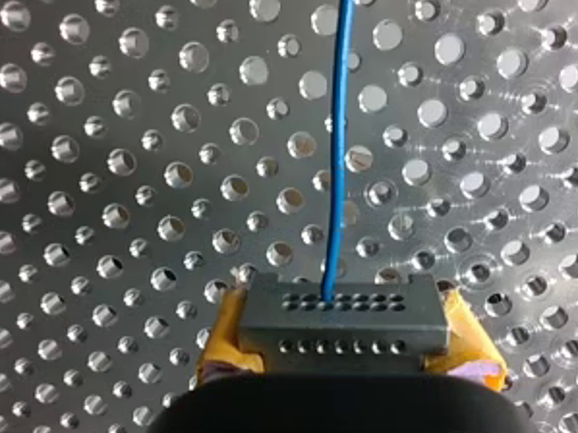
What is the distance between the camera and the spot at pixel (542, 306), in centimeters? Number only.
20.1

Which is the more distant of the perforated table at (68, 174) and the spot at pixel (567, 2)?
perforated table at (68, 174)

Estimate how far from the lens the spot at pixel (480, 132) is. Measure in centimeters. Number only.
18.8

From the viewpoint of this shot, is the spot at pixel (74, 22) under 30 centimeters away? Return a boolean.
True

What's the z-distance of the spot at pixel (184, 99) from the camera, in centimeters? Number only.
19.9

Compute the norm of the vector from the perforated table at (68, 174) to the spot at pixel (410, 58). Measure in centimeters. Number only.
12.5

